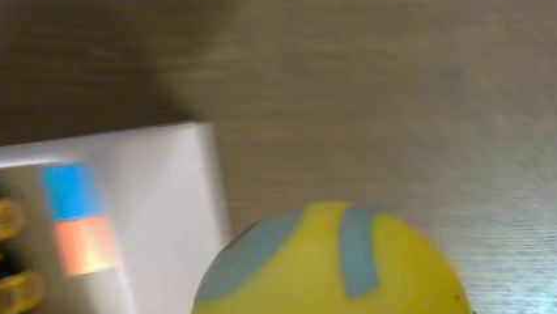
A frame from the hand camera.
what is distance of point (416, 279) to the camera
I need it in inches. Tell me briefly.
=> Estimated at 2.6 in.
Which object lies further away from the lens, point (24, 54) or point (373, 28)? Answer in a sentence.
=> Point (24, 54) is the farther one.
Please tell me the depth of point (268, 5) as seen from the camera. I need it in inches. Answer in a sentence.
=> It's roughly 8.0 in from the lens.
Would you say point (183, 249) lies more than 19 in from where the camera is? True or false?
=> False.
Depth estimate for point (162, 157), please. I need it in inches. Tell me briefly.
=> Somewhere near 7.4 in.
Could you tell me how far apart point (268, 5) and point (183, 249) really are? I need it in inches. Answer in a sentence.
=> That's roughly 4.7 in.
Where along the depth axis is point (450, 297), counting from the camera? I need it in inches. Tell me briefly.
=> Close to 2.6 in.
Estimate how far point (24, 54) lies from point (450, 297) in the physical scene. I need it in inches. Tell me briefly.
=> Just about 9.5 in.
